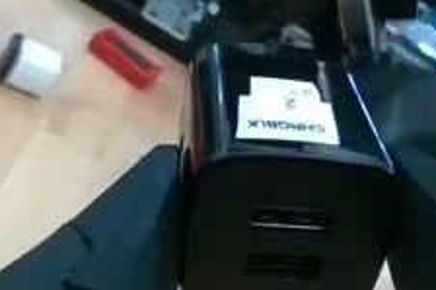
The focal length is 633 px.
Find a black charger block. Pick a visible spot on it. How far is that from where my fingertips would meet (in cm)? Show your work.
Where the fingertips would meet: at (279, 168), depth ≈ 11.0 cm
Black charger block: at (285, 186), depth ≈ 9.0 cm
Forward = object depth − fingertip depth = 9.0 − 11.0 = -2.0 cm
Right of the fingertips ≈ -0.1 cm
Down from the fingertips ≈ -0.1 cm
Straight-line distance = √(forward² + right² + down²) = √((-2.0)² + (-0.1)² + (-0.1)²) = 2.0 cm
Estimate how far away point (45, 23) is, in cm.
52.5
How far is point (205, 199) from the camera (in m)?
0.090
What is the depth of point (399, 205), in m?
0.092
